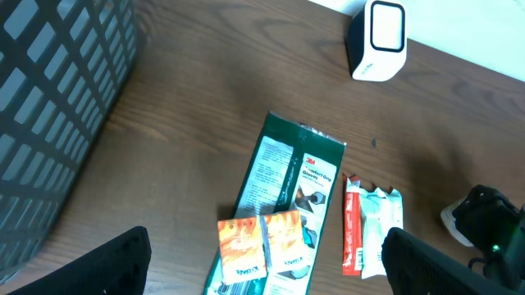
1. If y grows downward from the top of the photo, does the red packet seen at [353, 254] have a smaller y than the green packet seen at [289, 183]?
no
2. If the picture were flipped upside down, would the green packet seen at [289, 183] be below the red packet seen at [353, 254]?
yes
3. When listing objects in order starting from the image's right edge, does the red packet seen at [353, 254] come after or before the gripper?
before
